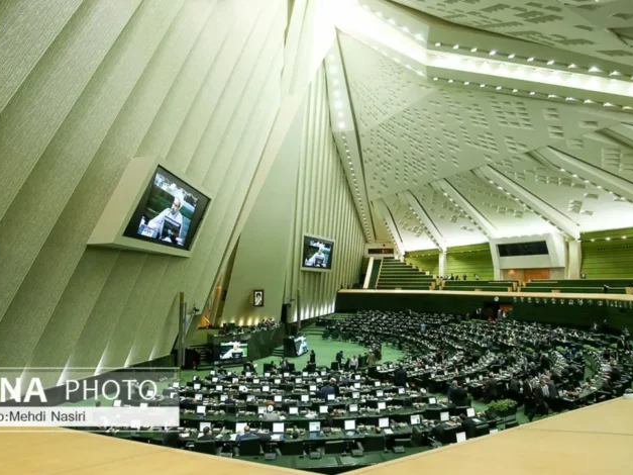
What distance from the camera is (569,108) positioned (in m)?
14.6

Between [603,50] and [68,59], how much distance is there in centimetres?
1183

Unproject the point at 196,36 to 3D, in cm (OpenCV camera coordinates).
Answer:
(-287, -479, 955)

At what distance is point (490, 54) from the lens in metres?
13.1

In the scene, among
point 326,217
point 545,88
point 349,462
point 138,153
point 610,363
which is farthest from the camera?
point 326,217

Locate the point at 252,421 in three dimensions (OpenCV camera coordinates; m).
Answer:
(-1.24, 3.60, 7.79)

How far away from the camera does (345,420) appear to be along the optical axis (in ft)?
23.7

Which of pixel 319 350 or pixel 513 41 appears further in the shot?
pixel 319 350

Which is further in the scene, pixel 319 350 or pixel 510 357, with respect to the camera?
pixel 319 350

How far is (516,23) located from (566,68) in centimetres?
304

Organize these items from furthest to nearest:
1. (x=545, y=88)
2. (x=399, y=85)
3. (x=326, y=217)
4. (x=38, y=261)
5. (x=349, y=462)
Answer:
1. (x=326, y=217)
2. (x=399, y=85)
3. (x=545, y=88)
4. (x=38, y=261)
5. (x=349, y=462)

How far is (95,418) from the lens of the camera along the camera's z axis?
5991 millimetres

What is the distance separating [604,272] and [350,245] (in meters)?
18.3

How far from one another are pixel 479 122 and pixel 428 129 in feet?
11.0

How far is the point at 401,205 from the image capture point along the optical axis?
31.4 m

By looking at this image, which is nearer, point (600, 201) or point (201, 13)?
point (201, 13)

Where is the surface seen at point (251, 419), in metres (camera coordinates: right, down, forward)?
(-1.30, 3.67, 8.04)

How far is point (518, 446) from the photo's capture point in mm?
1648

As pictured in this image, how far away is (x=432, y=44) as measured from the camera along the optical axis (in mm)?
14197

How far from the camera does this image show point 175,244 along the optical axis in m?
11.0

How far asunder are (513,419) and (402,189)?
74.6ft

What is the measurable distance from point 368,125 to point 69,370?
68.3 feet

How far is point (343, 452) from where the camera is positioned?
641cm
